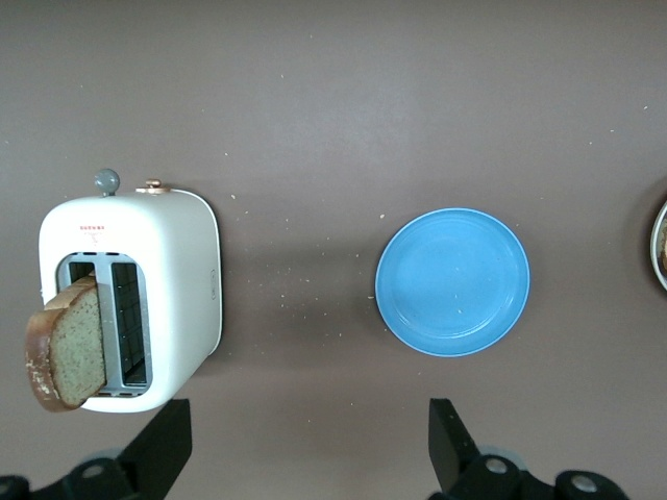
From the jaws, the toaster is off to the left as seen in the photo.
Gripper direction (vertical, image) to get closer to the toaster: up.
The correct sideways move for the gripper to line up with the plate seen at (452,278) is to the right.
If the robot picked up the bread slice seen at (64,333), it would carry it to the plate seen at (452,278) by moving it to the right in the frame.
